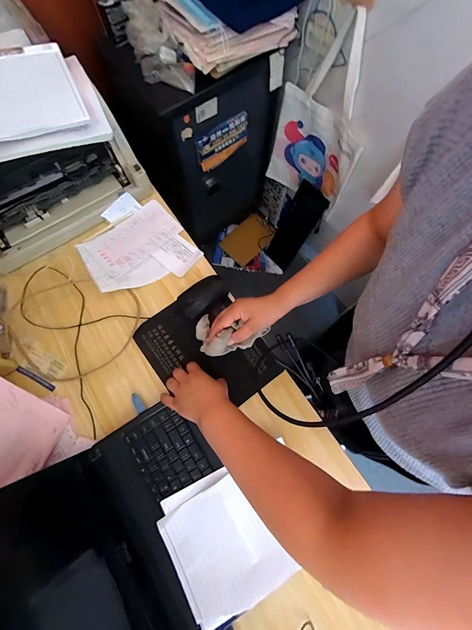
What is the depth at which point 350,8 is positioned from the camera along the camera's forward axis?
0.649 metres

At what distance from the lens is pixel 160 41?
73.0 centimetres

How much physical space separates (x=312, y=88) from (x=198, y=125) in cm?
35.7

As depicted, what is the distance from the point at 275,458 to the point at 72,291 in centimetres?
50.1

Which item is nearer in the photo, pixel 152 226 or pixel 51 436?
pixel 51 436

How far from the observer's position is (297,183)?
1.162 m

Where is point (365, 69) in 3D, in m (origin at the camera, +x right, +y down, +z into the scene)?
(0.322, -0.613, 0.694)

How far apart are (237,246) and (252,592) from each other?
1324 mm

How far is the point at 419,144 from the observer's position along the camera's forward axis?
0.827 ft

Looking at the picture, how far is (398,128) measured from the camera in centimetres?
70.4

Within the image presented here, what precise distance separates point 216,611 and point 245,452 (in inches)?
10.44

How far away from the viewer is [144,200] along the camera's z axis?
2.121ft

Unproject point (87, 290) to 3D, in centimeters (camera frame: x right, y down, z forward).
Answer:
(-30.7, -5.0, 57.6)

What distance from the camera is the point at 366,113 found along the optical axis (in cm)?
73.9

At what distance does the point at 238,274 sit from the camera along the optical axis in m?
1.443

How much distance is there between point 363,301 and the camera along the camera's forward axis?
0.315 m

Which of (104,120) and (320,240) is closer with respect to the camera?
(104,120)

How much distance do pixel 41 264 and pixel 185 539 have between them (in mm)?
613

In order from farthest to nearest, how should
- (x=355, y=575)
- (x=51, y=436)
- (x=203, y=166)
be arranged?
1. (x=203, y=166)
2. (x=51, y=436)
3. (x=355, y=575)

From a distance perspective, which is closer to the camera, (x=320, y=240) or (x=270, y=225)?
(x=320, y=240)

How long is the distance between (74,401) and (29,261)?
1.072ft

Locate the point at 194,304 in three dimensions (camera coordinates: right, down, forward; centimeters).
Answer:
(-8.2, -2.2, 55.5)

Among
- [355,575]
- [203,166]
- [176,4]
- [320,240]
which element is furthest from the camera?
[320,240]
